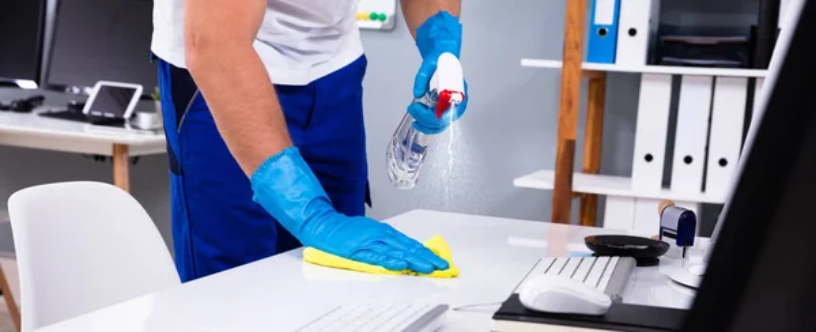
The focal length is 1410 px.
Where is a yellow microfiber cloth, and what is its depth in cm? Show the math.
Location: (378, 270)
Endpoints: (303, 260), (452, 261)
Size in pixels = √((452 - 303)² + (261 - 260)²) = 149 px
Actual size ≈ 23.3 cm
Depth = focal length · actual size / size in pixels = 1410 · 23.3 / 149 = 220.5 cm
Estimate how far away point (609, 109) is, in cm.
445.9
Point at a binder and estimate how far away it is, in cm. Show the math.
Location: (691, 134)
Endpoints: (686, 192), (698, 76)
Size in pixels = √((698 - 686)² + (192 - 76)²) = 117 px
Actual size ≈ 33.0 cm
Depth = focal length · actual size / size in pixels = 1410 · 33.0 / 117 = 397.7 cm
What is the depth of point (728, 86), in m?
3.925
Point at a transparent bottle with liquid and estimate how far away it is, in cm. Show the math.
Location: (415, 139)
Endpoints: (392, 183), (457, 59)
Size in pixels = √((457 - 392)² + (183 - 59)²) = 140 px
Actual size ≈ 27.0 cm
Depth = focal length · actual size / size in pixels = 1410 · 27.0 / 140 = 271.9 cm
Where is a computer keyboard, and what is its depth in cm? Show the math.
Location: (590, 271)
Endpoints: (533, 267), (630, 275)
Size in pixels = √((630 - 533)² + (275 - 267)²) = 97 px
Actual size ≈ 14.1 cm
Depth = focal length · actual size / size in pixels = 1410 · 14.1 / 97 = 205.0 cm
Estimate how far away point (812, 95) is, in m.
1.094
